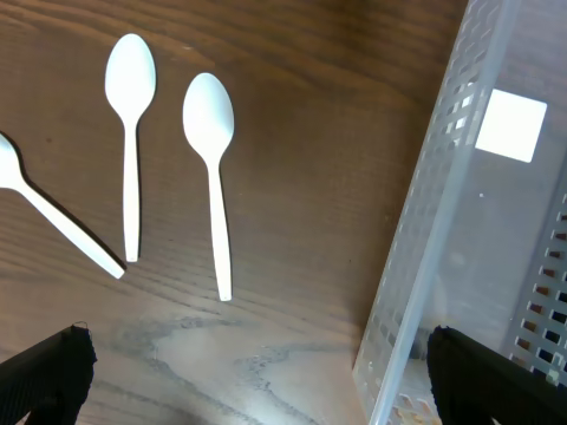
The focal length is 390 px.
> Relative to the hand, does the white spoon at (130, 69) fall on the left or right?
left
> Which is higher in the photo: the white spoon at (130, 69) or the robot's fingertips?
the white spoon at (130, 69)
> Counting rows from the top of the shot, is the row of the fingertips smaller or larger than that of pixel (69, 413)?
smaller
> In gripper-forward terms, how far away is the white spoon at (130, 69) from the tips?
22.7 cm
